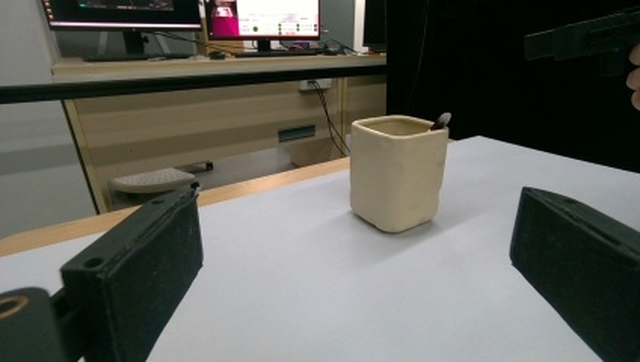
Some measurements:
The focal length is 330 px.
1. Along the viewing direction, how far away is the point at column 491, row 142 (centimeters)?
~65.7 centimeters
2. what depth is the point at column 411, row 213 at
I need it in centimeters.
~33.7 centimeters
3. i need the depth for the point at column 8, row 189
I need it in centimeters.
~107.6 centimeters
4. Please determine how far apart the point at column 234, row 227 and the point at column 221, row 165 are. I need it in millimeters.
~2007 millimeters
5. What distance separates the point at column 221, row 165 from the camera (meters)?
~2.273 meters
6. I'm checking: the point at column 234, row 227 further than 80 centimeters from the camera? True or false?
false
